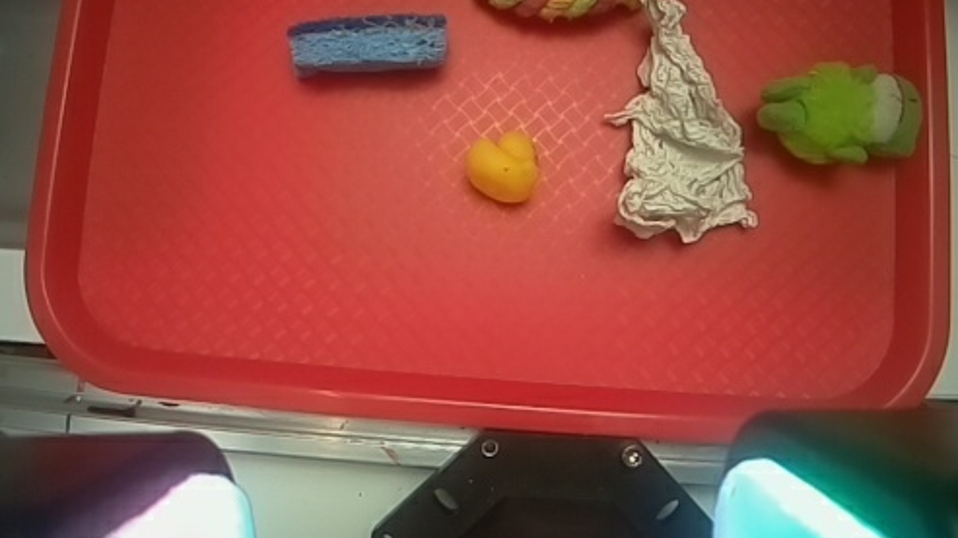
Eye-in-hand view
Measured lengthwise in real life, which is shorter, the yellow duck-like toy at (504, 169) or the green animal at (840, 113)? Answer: The yellow duck-like toy.
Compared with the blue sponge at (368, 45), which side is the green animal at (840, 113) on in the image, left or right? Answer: Right.
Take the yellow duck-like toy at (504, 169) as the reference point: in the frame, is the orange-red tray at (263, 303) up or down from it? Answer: Down.
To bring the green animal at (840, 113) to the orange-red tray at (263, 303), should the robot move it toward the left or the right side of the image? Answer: Left.
